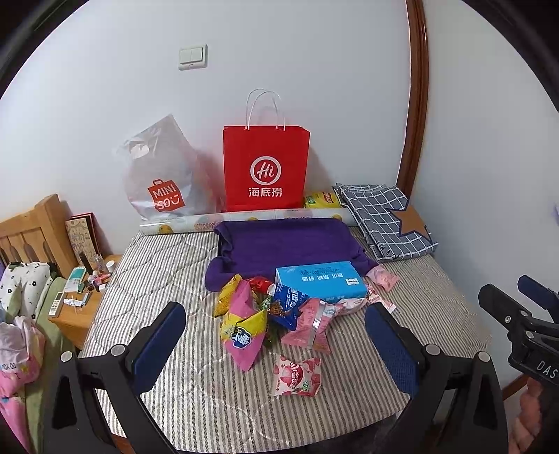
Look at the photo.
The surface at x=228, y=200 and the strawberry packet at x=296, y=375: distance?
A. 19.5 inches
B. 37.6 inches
A
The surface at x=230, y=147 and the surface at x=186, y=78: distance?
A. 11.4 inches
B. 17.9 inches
A
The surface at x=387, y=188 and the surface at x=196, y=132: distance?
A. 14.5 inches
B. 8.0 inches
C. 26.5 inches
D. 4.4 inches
C
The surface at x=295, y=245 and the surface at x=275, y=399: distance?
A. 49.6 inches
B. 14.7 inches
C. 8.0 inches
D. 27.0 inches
B
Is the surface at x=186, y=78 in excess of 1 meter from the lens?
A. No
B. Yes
A
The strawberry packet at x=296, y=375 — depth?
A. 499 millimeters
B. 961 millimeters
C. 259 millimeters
C
